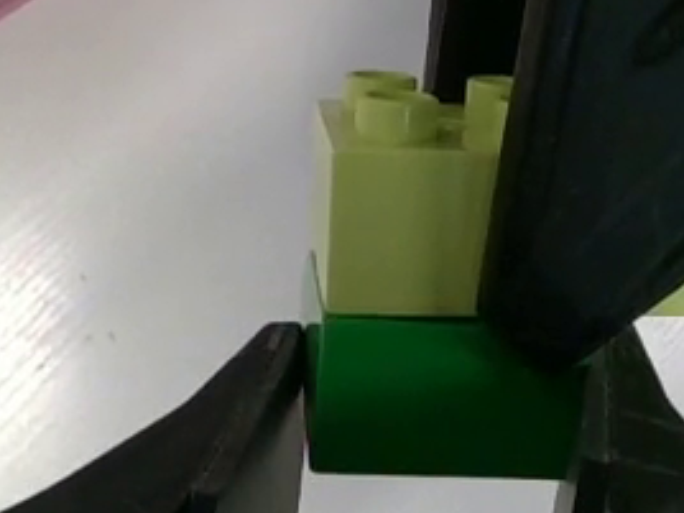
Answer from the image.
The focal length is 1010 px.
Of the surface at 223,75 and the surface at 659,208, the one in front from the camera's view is the surface at 659,208.
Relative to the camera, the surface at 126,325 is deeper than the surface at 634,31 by 9.2 inches.
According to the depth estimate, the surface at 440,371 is 4.5 inches from the camera.
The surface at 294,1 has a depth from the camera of 13.5 inches.
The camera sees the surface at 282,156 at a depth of 13.5 inches.
